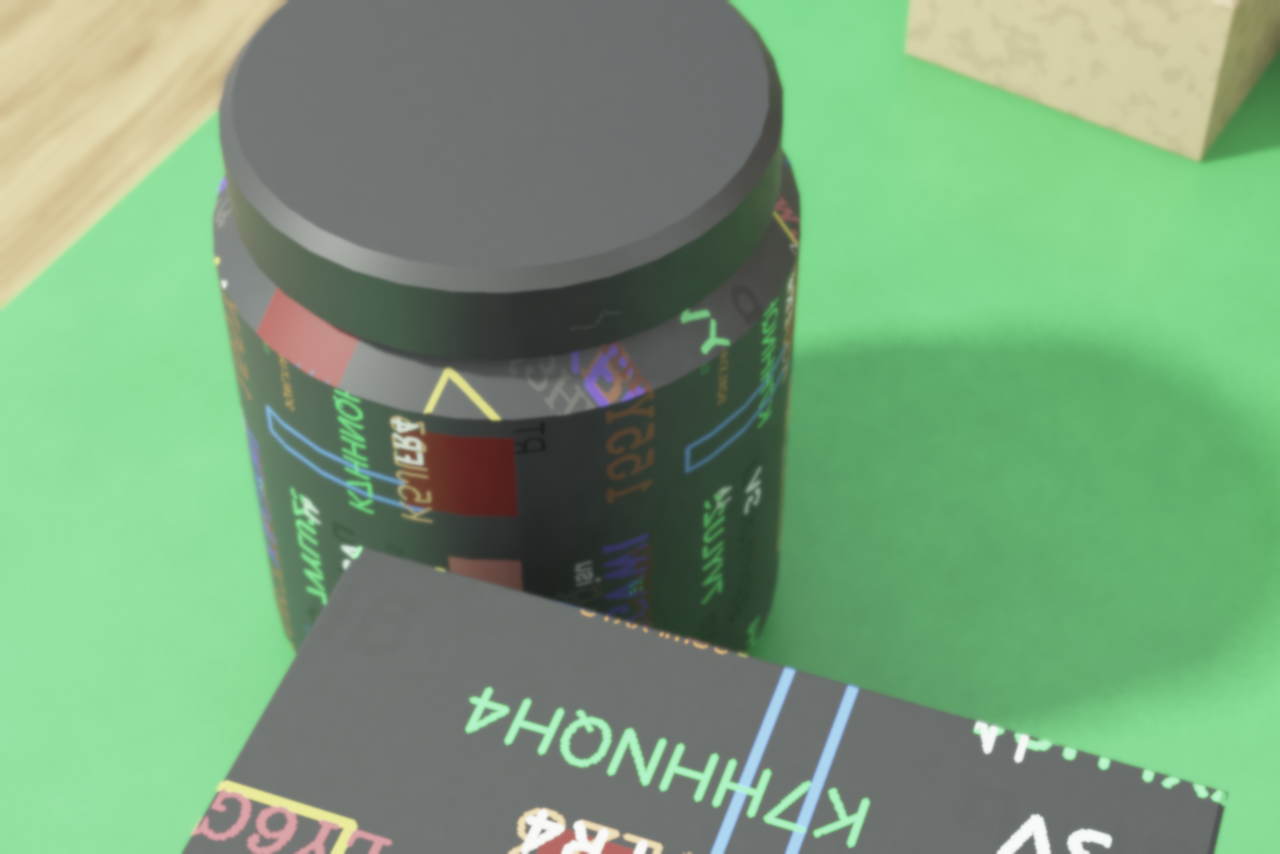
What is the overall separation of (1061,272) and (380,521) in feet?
0.522

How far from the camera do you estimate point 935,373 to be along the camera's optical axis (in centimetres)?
39.6

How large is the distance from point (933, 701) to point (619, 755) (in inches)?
3.84

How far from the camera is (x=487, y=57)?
0.981 feet

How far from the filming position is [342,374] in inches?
11.29

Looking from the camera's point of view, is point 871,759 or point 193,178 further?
point 193,178

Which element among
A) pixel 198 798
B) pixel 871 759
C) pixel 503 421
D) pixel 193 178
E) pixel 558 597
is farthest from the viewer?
pixel 193 178

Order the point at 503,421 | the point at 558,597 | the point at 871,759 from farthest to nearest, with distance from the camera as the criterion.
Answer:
the point at 558,597 → the point at 503,421 → the point at 871,759

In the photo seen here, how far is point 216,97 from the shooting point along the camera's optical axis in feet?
5.583

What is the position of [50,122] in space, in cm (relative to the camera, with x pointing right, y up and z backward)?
(-41.9, 21.7, -168.2)

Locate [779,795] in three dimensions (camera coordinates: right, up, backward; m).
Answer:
(0.015, -0.040, -0.260)

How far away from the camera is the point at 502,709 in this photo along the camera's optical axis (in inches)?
10.54

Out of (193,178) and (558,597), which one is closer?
(558,597)

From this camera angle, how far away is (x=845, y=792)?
0.853ft

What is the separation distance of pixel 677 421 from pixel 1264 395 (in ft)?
0.460

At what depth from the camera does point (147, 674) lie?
35.3 centimetres

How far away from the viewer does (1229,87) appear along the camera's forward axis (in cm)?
43.0

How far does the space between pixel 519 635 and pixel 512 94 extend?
0.224ft

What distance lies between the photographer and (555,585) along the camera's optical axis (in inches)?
12.08

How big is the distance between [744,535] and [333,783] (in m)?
0.083

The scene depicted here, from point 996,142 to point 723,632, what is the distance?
14.2cm

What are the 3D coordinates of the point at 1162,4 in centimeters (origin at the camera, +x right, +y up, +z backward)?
(9.2, 7.4, -41.5)
